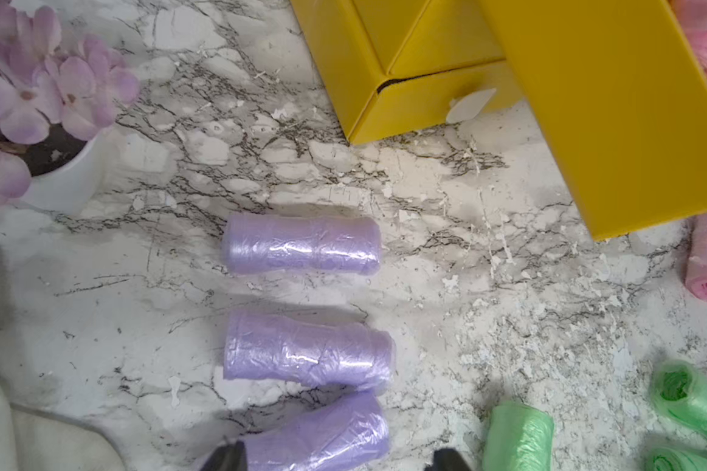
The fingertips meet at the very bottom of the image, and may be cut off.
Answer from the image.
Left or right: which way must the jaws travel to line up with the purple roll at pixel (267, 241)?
Left.

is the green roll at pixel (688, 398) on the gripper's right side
Yep.

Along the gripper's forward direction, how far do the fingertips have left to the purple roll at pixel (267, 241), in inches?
6.2 in.

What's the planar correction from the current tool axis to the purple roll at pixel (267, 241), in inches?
Left: 1.5 in, then down: 1.2 in.

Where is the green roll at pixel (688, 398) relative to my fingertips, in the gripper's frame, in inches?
Right: 10.6 in, then down: 6.1 in, then forward: 6.3 in.

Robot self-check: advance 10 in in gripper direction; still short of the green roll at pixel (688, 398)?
Nope.

